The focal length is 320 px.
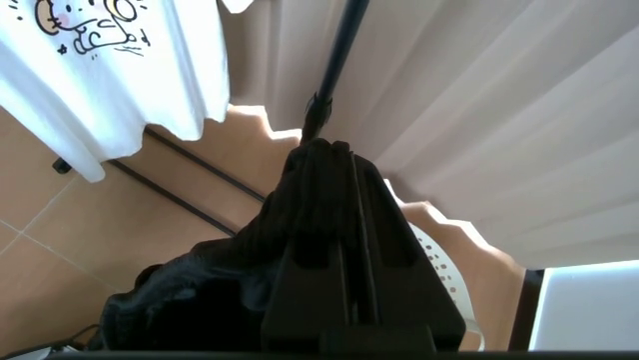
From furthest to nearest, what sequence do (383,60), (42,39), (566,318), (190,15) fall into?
(566,318)
(383,60)
(190,15)
(42,39)

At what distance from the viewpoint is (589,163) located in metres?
0.76

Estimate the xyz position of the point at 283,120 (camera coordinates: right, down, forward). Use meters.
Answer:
(-0.132, -0.232, 1.231)

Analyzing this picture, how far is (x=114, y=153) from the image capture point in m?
0.81

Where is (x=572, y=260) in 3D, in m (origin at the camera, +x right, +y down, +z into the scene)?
(0.873, 0.268, 1.106)

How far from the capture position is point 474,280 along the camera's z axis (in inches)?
50.44

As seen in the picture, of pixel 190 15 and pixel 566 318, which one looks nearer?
pixel 190 15

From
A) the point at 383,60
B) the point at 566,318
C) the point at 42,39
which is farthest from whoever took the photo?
the point at 566,318

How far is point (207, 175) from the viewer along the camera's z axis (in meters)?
1.20

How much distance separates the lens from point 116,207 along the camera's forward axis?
110.3cm

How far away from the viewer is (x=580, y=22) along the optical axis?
0.54 metres

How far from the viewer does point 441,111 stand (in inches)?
33.32

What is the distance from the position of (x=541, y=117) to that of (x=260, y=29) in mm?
734

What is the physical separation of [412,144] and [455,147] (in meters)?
0.13

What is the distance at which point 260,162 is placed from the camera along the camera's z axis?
1.26 meters

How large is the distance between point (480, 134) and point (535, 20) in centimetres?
32.1

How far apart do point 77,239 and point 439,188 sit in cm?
122.7

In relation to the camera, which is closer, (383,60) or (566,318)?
(383,60)

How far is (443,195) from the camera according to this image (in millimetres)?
1171

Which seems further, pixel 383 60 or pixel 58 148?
pixel 383 60

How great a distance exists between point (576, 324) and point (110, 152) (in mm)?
1448

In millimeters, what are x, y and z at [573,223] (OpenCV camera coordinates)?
(754, 121, 951)

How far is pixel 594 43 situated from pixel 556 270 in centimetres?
94.3
